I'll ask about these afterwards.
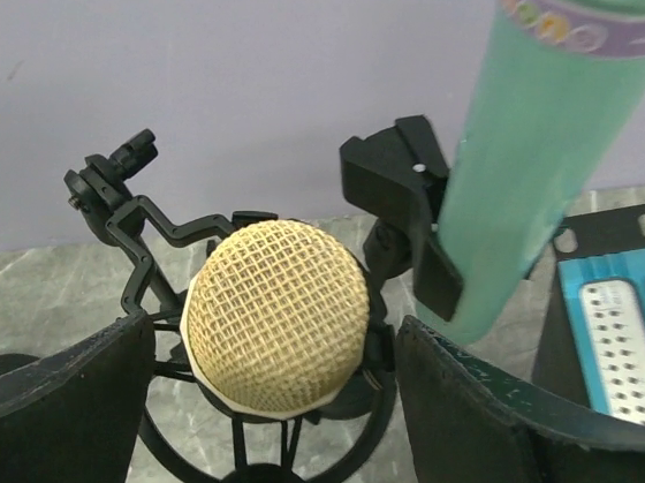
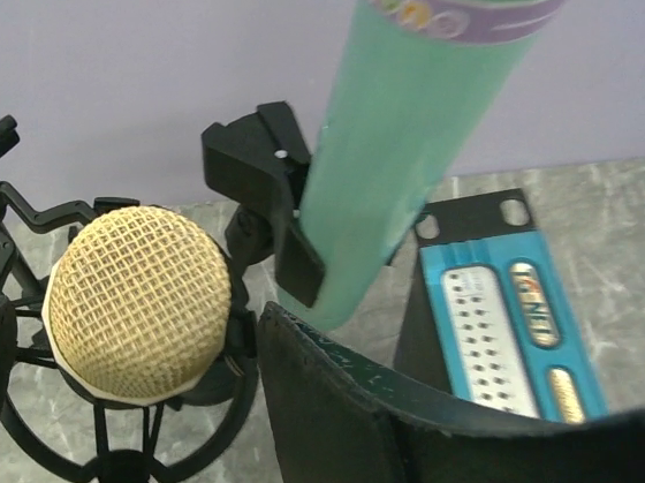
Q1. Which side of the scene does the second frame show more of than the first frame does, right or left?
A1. right

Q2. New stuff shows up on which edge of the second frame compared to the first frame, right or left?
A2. right

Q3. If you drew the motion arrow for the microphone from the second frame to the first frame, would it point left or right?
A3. right

